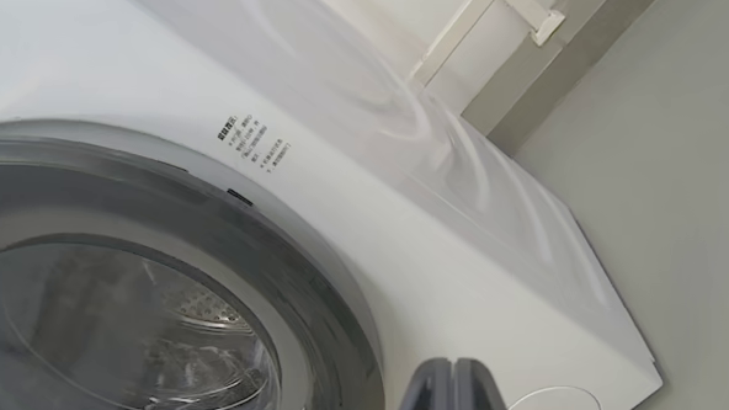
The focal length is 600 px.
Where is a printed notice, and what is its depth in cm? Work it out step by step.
Pixel: (244, 134)
Edge pixels: (226, 121), (281, 162)
Span in pixels = √((281 - 226)² + (162 - 121)²) = 69 px
Real span ≈ 4.7 cm
Distance from the camera = focal length × real span / span in pixels = 600 × 4.7 / 69 = 40.9 cm
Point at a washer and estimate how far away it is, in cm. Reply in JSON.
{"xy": [96, 233], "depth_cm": 43.8}
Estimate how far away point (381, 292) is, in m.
0.508
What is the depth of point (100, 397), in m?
0.624
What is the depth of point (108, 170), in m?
0.388
